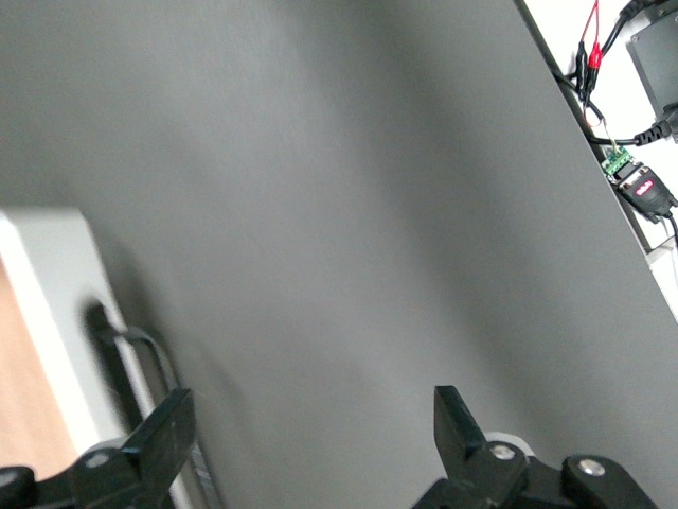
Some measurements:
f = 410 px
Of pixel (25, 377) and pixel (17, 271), pixel (17, 271) is higher.
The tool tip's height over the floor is 9.6 inches.
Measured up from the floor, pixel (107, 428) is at 6.8 inches.
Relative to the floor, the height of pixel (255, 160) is 0.0 inches.
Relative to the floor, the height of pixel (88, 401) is 7.1 inches.
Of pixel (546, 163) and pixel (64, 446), pixel (64, 446) is higher.
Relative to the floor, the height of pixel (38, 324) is 7.4 inches.
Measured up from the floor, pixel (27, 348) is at 4.9 inches.
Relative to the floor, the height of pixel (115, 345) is 6.0 inches.
